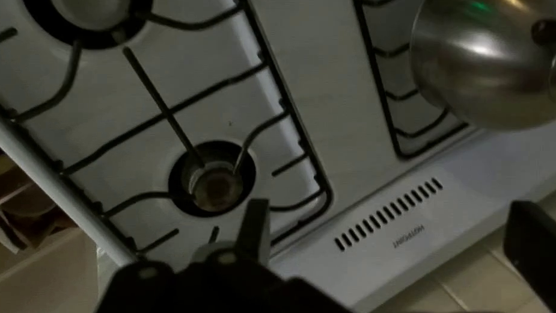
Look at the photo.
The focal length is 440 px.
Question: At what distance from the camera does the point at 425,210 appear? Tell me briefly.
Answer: 55cm or so.

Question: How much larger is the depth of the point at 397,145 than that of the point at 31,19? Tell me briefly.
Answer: by 20cm

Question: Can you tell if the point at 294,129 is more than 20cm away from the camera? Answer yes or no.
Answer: yes

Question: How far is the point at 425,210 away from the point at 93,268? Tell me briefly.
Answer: I'd say 86cm.

